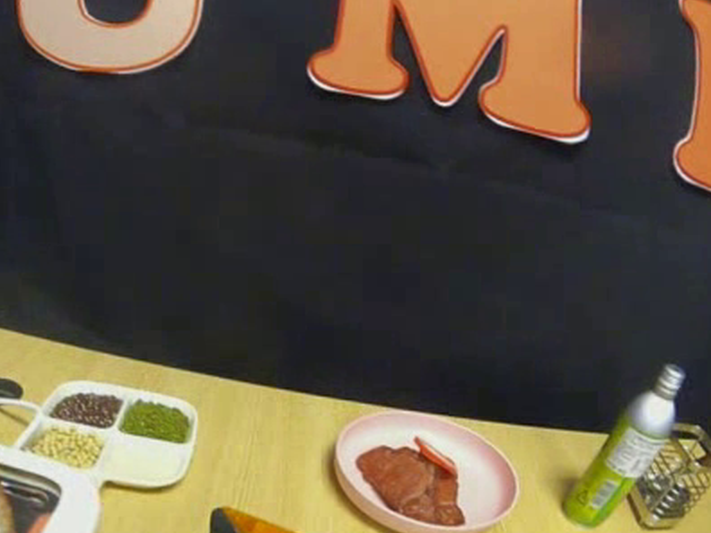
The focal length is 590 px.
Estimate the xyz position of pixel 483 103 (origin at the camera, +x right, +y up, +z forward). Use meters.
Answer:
(0.183, 0.226, 0.723)

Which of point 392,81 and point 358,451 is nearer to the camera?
point 358,451

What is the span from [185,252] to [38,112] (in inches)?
12.92

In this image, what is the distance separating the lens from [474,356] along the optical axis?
83.0 centimetres

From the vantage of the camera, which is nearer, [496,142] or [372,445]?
[372,445]

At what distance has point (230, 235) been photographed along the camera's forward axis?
79.4 centimetres

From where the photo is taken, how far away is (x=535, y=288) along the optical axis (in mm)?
800

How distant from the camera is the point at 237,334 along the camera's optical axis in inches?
32.95

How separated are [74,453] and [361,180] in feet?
1.666

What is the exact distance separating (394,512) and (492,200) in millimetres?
447

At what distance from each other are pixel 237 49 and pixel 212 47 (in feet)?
0.112

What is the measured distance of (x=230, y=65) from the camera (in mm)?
721

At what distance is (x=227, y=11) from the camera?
2.284ft

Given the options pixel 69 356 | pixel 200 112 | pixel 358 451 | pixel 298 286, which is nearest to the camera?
pixel 358 451

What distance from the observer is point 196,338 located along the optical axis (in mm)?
843

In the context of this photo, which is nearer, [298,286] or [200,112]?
[200,112]

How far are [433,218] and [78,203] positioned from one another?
0.510m

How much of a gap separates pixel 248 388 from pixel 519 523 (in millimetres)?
390

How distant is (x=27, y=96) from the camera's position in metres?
0.742

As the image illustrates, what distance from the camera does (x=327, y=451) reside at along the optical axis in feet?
2.039

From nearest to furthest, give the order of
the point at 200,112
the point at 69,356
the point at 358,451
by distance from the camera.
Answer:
the point at 358,451 → the point at 69,356 → the point at 200,112

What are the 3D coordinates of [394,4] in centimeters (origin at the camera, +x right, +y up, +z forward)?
(8.5, 36.4, 68.5)

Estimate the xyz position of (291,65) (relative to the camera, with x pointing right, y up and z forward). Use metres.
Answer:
(-0.061, 0.289, 0.718)
